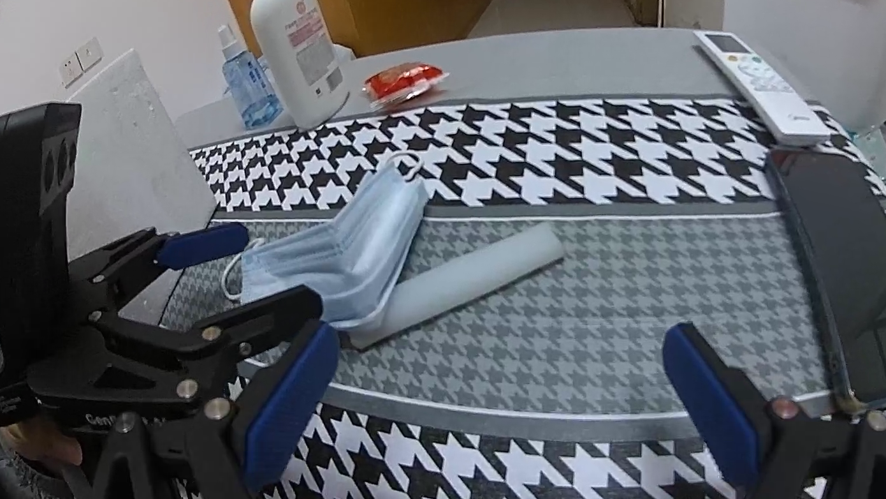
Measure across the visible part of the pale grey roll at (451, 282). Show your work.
Actual size: about 2.1 cm
Edge pixels: (443, 263), (462, 306)
Size in pixels = sqrt((462 - 443)^2 + (306 - 263)^2) = 47 px
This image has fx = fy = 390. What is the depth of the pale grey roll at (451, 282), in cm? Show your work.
Depth = focal length * actual size / size in pixels = 390 * 2.1 / 47 = 17.4 cm
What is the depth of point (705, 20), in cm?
111.7
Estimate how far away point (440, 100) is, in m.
0.33
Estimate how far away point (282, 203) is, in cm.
26.1
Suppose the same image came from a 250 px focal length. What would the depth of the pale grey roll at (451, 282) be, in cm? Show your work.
Depth = focal length * actual size / size in pixels = 250 * 2.1 / 47 = 11.2 cm
